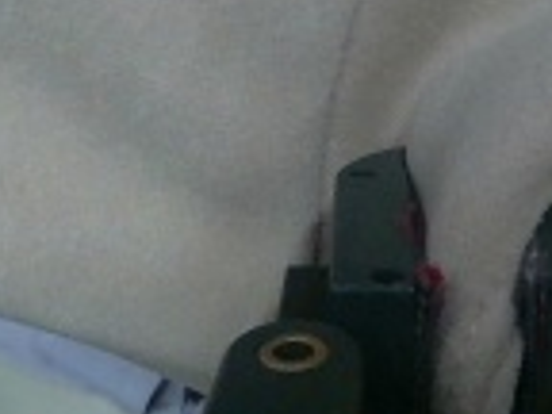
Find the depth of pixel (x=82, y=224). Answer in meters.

0.10 meters from the camera.

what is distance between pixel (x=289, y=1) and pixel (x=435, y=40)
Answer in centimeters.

2 centimeters

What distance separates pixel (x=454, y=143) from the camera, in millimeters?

Close to 90 millimeters.

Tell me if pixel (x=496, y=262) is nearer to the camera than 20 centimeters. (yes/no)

yes

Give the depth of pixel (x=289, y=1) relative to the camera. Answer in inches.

The depth is 4 inches.

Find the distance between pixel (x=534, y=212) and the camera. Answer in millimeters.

I'd say 83 millimeters.

